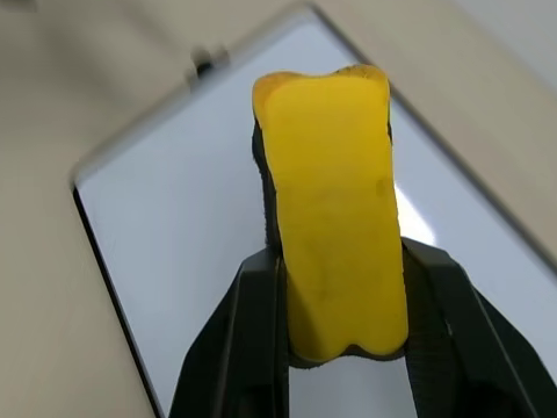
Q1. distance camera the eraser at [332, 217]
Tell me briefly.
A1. Roughly 8.5 centimeters from the viewpoint.

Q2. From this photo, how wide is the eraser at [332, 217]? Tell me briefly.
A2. Roughly 2.3 centimeters.

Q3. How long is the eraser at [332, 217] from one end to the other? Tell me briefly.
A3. About 5.3 centimeters, I think.

